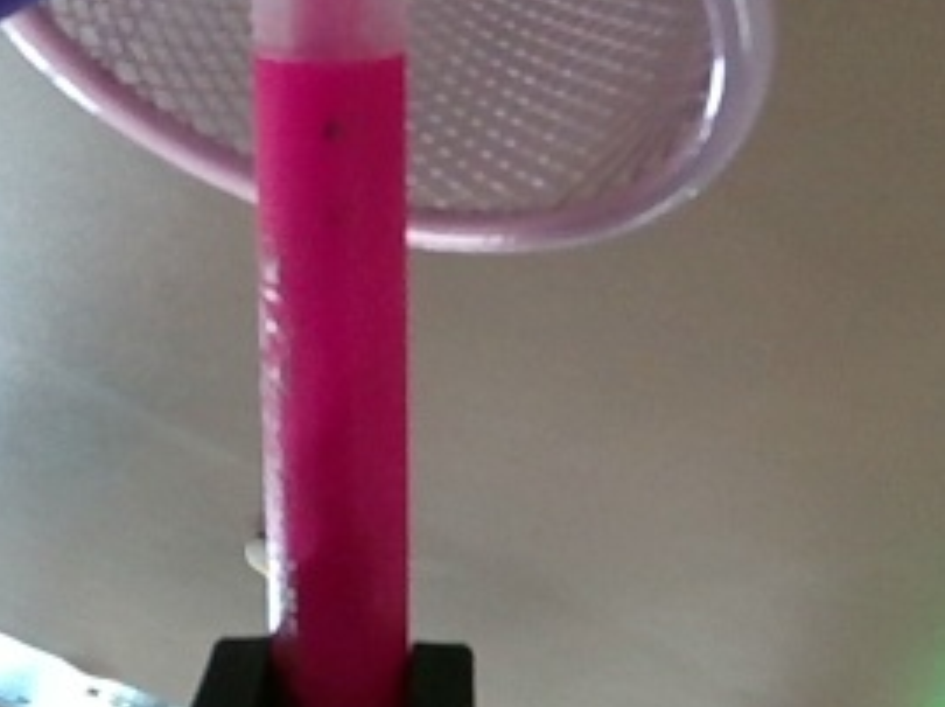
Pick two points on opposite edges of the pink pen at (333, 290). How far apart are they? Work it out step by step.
Actual span ~ 1.4 cm
Opposite edges: (259, 290), (403, 290)
Span in the image = 403 - 259 = 144 px
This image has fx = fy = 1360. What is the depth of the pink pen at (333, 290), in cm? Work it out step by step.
Depth = focal length * actual span / span in the image = 1360 * 1.4 / 144 = 13.2 cm
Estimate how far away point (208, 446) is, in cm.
57.3
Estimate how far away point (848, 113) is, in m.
0.269
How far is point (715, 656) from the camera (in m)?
0.623
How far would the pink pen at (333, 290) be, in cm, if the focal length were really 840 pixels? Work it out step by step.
Depth = focal length * actual span / span in the image = 840 * 1.4 / 144 = 8.2 cm
